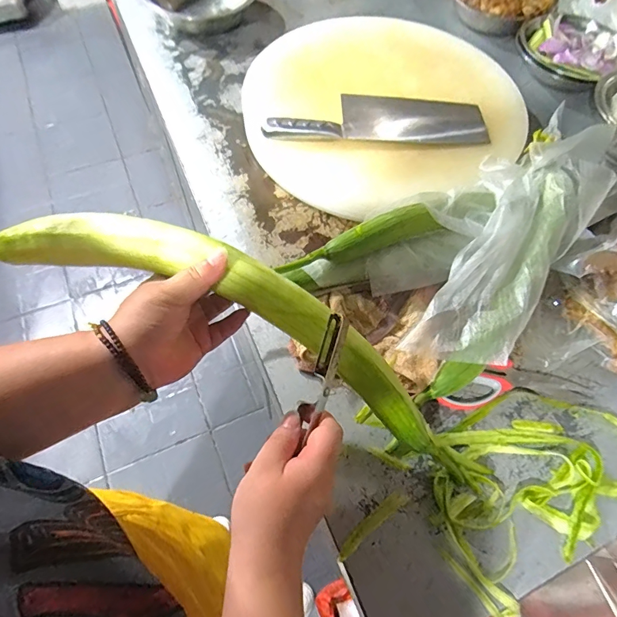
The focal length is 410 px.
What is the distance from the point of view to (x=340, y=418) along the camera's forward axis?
0.439m

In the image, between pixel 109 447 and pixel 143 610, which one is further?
pixel 109 447

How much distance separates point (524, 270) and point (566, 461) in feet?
0.666

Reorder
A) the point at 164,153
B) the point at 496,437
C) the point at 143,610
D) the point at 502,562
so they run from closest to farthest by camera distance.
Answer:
1. the point at 143,610
2. the point at 502,562
3. the point at 496,437
4. the point at 164,153

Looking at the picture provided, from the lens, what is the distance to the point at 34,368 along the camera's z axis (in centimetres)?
27.1

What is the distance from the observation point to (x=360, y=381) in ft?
1.142

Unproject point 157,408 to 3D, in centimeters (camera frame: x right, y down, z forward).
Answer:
(-45.4, 30.0, 122.6)

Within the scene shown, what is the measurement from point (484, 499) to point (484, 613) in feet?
0.307

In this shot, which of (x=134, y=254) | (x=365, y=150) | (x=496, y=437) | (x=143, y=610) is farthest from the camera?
(x=365, y=150)

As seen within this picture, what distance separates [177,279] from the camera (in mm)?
301

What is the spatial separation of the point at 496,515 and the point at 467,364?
147 mm

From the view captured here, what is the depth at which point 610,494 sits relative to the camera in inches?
16.16

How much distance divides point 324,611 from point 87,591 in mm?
677

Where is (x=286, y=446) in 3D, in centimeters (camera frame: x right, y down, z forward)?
(-1.6, 10.5, 30.9)

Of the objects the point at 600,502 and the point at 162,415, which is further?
the point at 162,415

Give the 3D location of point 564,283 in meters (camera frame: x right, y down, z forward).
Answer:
(0.310, -0.030, 0.494)

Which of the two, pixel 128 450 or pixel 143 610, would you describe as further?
pixel 128 450

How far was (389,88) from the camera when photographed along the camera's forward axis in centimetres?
63.2

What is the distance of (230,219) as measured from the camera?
0.558 m

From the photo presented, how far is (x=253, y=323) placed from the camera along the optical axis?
0.492 meters

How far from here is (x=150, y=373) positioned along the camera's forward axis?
290 mm

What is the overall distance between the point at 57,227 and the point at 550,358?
48.7 cm

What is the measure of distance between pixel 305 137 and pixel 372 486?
437mm
